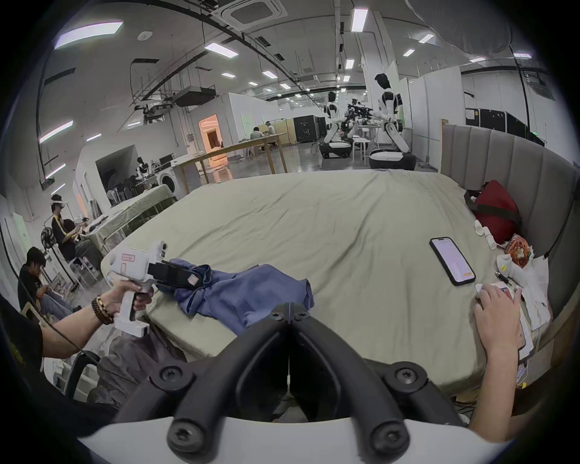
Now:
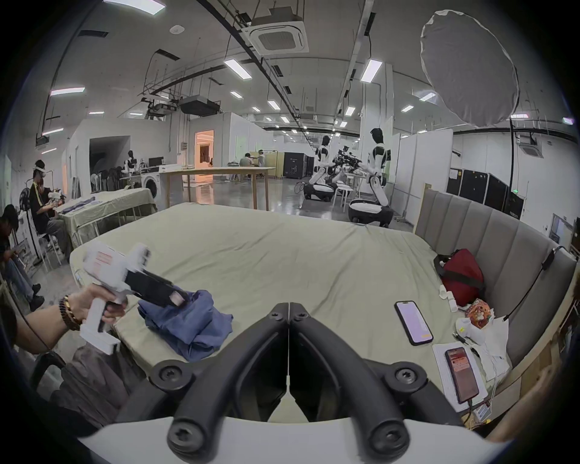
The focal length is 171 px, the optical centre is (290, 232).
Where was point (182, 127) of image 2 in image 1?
[183, 121]
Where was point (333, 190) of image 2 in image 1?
[350, 145]
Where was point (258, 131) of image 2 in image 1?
[261, 104]
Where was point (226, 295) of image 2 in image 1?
[249, 255]
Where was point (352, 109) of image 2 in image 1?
[352, 61]
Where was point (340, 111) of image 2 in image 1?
[340, 66]
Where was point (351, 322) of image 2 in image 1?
[384, 263]
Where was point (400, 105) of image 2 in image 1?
[400, 50]
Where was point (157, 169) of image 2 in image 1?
[169, 165]
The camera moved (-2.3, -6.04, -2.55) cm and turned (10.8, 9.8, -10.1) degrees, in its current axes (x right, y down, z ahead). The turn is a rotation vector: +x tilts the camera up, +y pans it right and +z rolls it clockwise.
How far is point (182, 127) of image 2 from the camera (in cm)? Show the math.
In image 1: (183, 121)
Lens distortion: too large to triangulate
Depth by eye ≈ 591.3 cm
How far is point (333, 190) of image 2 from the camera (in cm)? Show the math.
In image 1: (350, 145)
Lens distortion: too large to triangulate
Depth by eye ≈ 383.6 cm
